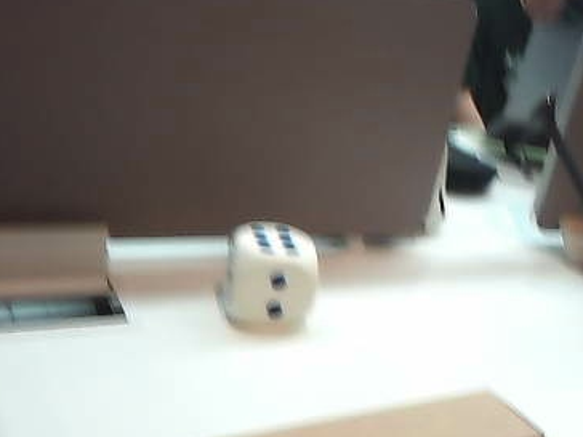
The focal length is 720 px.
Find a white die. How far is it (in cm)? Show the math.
Location: (269, 285)
Opposite edges: (261, 325), (279, 223)
Size in the image = sqrt((279 - 261)^2 + (325 - 223)^2) = 104 px
Real size: about 10.8 cm
Distance from the camera = focal length * real size / size in the image = 720 * 10.8 / 104 = 74.8 cm
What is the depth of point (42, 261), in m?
0.708
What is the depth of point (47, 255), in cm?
70.9
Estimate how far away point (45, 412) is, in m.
0.537
